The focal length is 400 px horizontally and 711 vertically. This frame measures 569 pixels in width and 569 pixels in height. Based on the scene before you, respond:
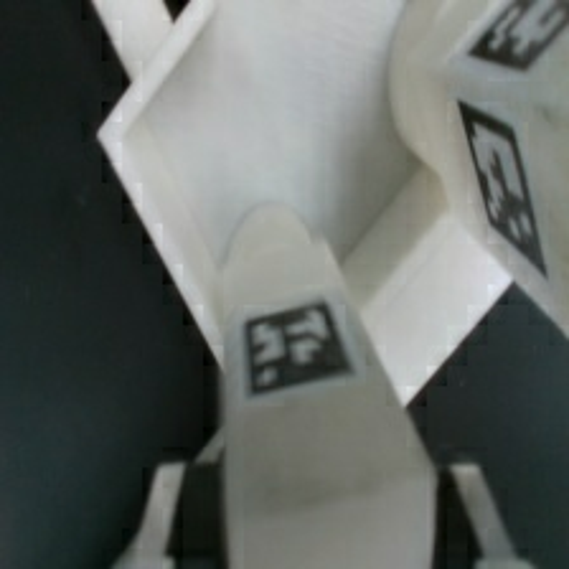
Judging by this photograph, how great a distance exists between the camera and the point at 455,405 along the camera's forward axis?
16.4 centimetres

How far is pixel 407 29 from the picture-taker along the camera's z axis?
0.124m

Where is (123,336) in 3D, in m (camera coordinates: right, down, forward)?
(-0.059, 0.011, 0.143)

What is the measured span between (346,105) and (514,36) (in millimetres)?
64

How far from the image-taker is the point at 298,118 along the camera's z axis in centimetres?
13.5

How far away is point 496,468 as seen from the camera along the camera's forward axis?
0.567ft

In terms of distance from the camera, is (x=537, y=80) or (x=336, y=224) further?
(x=336, y=224)

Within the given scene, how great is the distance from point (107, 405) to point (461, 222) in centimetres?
12.5

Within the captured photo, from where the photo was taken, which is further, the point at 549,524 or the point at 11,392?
the point at 549,524

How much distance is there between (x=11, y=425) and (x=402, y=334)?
0.455ft

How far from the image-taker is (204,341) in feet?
0.482

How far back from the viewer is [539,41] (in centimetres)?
7.0

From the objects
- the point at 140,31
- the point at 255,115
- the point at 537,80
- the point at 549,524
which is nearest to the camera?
the point at 537,80

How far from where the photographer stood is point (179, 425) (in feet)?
0.500

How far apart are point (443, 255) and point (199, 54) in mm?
83

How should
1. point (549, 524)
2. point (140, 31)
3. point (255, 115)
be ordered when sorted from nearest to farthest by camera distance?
point (140, 31) < point (255, 115) < point (549, 524)

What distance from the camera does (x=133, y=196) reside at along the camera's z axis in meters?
0.107

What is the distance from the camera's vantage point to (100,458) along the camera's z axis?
0.152 m

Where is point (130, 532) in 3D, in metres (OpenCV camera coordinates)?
(-0.062, 0.056, 0.159)

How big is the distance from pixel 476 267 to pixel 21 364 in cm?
15.3

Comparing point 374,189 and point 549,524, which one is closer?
point 374,189

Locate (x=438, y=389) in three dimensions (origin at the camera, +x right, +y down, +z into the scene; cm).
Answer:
(6.0, 2.5, 16.2)
